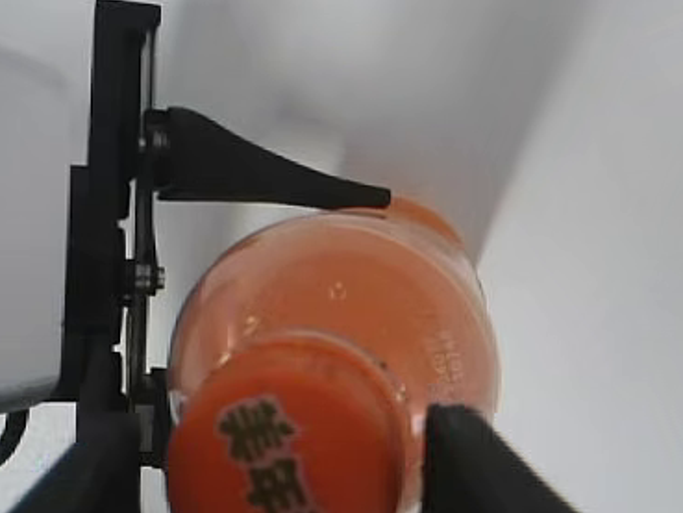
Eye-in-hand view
Not the pixel distance, the real one: how far is pixel (441, 67) from the cap near (284, 487)? A rough figure will do. Tell me briefly.
About 25 centimetres apart.
Kindly provide the distance between pixel (32, 337) and pixel (543, 195). A rough figure will do. Tell me briefly.
roughly 21 centimetres
Along the viewing direction, how far away is the cap near (284, 487)? A rough figure will do. Tell me briefly.
Close to 11 centimetres.
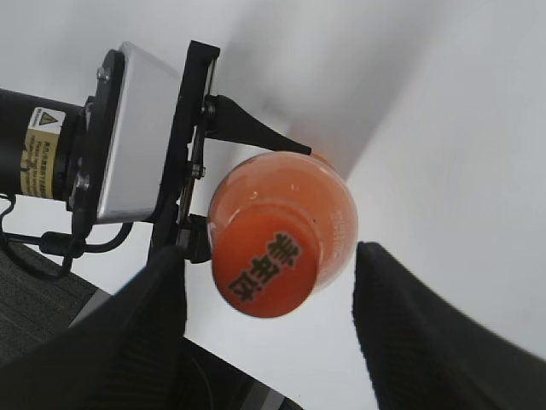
Not the pixel distance, the real one: how far is pixel (168, 47) from the cap near (271, 264)? A rough figure will do. Tell me briefly.
About 29 centimetres apart.
Kindly provide the distance between pixel (436, 105) and pixel (141, 287). A rough figure will do. Tell me briefly.
roughly 29 centimetres
Along the viewing direction, how far away is the cap near (271, 264)? A rough figure will do. Tell me briefly.
Close to 11 centimetres.
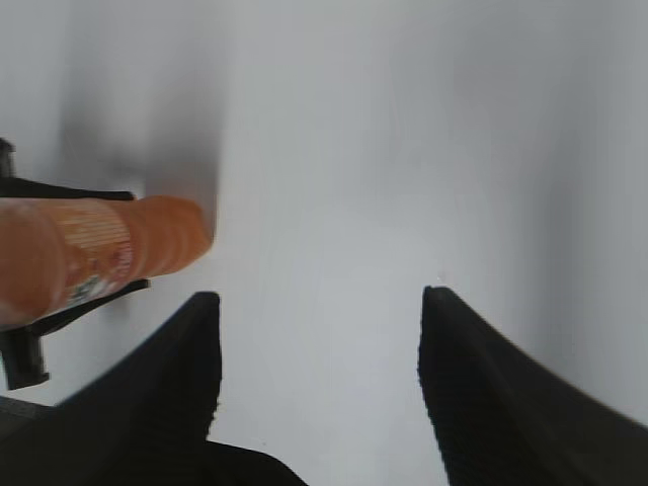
Not the pixel distance, the real one: how far is pixel (281, 138) from the bottle near (100, 253)? A rough figure will do. Tell me briefly.
About 17 centimetres apart.
Kindly provide the distance between pixel (404, 187) and pixel (605, 341). A rough figure will do. Tell me briefly.
roughly 17 centimetres
Along the viewing direction, how far away is the bottle near (100, 253)? A rough figure will do. Tell me briefly.
Close to 26 centimetres.
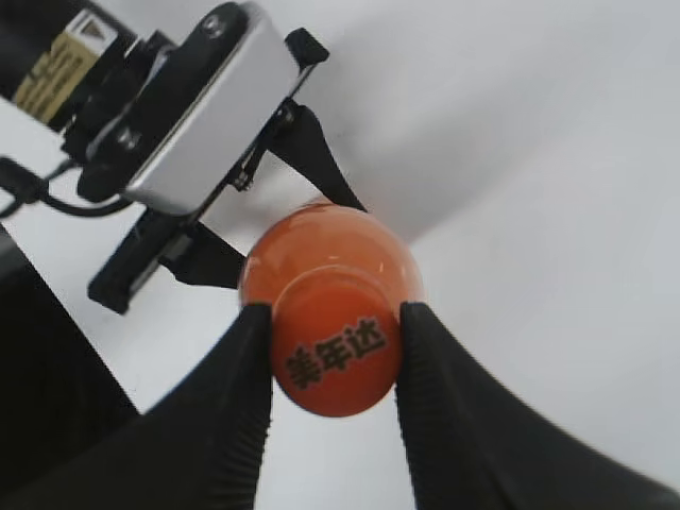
Not the pixel distance, the real one: how far is the cap near (337, 356) from pixel (413, 385)? A rough figure will do. Tell me briefly.
About 2 centimetres apart.
Kindly provide the distance between pixel (545, 197) and pixel (596, 305). A rough figure will do. Tell me briefly.
roughly 8 centimetres
Along the viewing direction, how far away is pixel (545, 197)? A rough figure will do. Tell me briefly.
Close to 35 centimetres.
